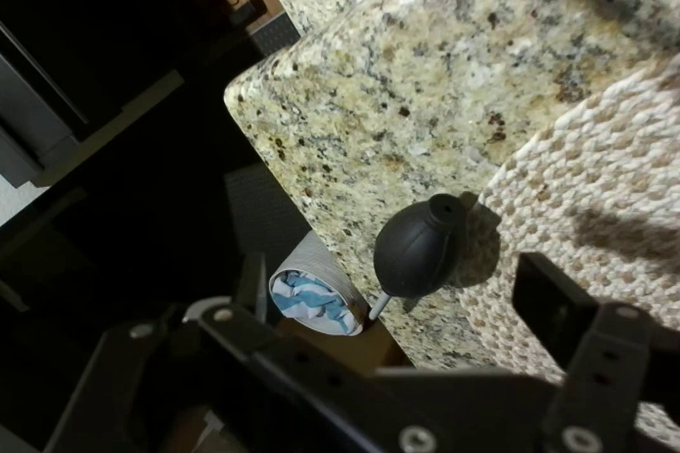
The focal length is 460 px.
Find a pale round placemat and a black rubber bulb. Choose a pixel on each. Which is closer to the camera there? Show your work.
Pale round placemat: at (612, 183), depth ≈ 22.7 cm
Black rubber bulb: at (417, 251), depth ≈ 26.5 cm
Depths: 22.7 < 26.5
Closer to the camera: pale round placemat
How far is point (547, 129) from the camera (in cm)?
22.5
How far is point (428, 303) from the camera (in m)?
0.380
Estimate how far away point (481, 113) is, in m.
0.240
